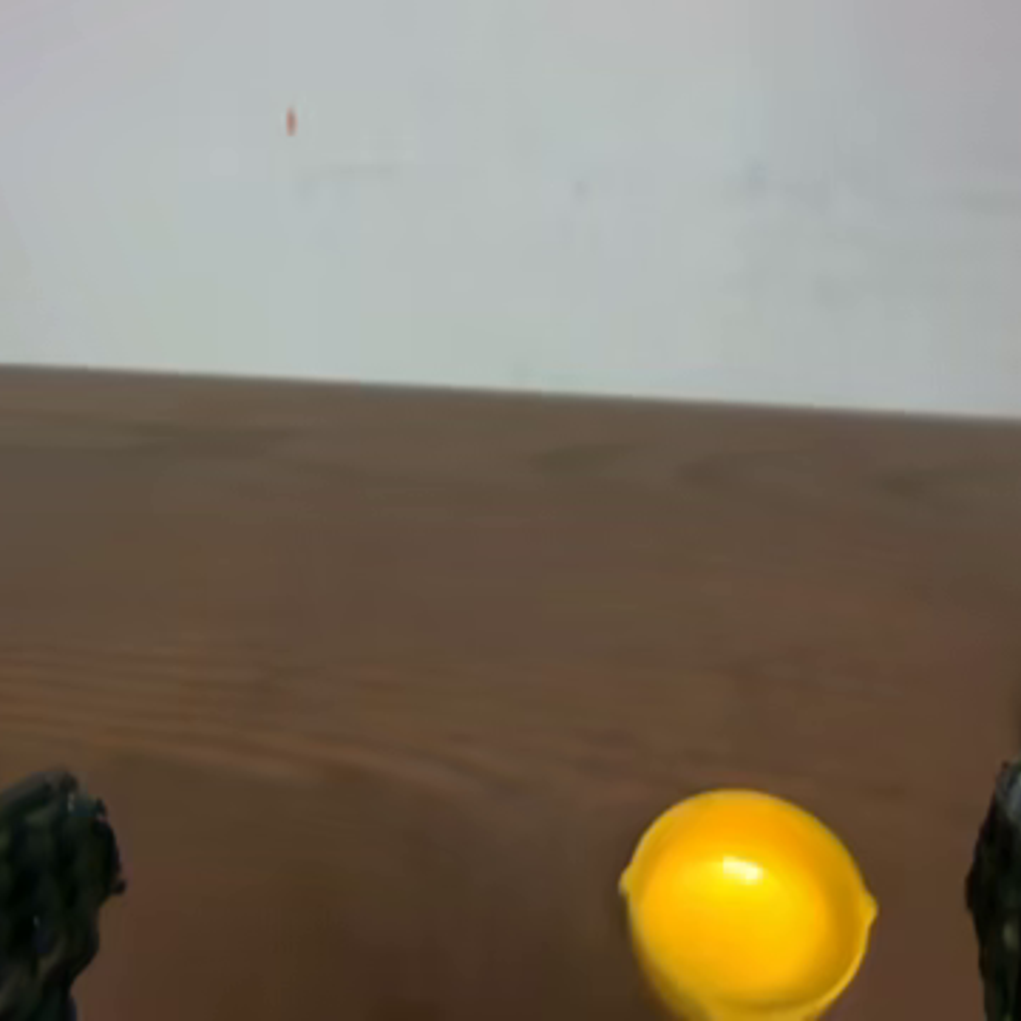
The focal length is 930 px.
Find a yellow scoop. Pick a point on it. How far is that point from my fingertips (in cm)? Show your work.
Where the fingertips would meet: at (540, 838), depth: about 9.5 cm
Yellow scoop: at (752, 908), depth: about 26.9 cm
Ahead = object depth - fingertip depth = 26.9 - 9.5 = 17.4 cm
Right of the fingertips: about 6.1 cm
Down from the fingertips: about 8.3 cm
Straight-line distance = sqrt(ahead^2 + right^2 + down^2) = sqrt(17.4^2 + 6.1^2 + 8.3^2) = 20.2 cm
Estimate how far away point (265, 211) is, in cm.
57.0
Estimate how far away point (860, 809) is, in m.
0.316
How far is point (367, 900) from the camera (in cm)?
27.8
